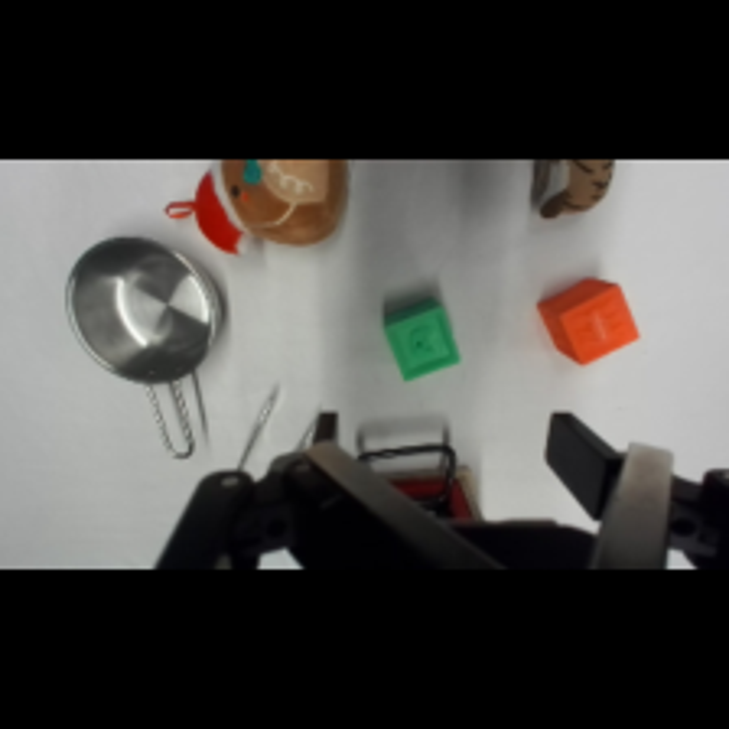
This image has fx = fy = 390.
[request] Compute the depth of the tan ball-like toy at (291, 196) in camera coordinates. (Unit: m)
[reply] 0.292 meters
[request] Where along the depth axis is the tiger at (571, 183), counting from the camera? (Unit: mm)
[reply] 307 millimeters
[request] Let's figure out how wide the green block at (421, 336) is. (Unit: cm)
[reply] 5.3 centimeters
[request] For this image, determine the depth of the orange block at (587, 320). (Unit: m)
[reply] 0.338 meters
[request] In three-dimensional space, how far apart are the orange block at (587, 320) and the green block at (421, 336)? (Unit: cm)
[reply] 14.2 centimeters
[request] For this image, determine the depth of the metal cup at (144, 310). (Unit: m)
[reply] 0.397 meters
